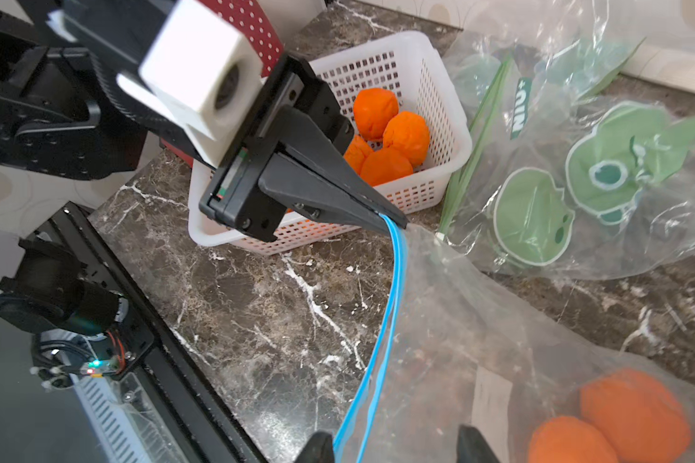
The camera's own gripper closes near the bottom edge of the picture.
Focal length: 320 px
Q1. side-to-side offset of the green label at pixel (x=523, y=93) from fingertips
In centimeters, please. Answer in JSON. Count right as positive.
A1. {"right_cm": 14.8}

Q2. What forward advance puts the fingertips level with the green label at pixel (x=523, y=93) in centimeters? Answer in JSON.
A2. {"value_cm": 35.7}

